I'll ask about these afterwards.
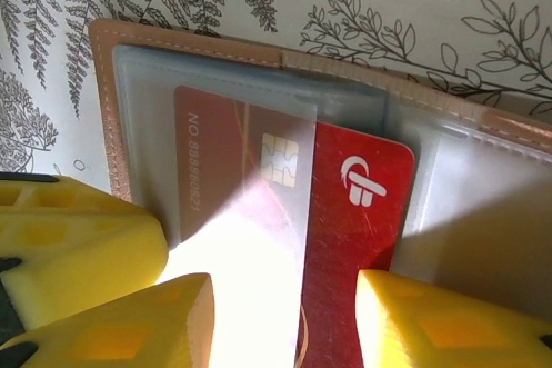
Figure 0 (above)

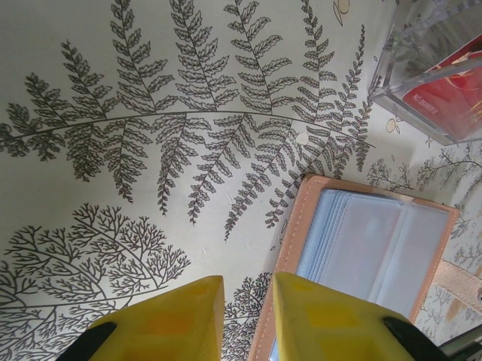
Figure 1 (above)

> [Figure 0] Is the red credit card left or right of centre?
right
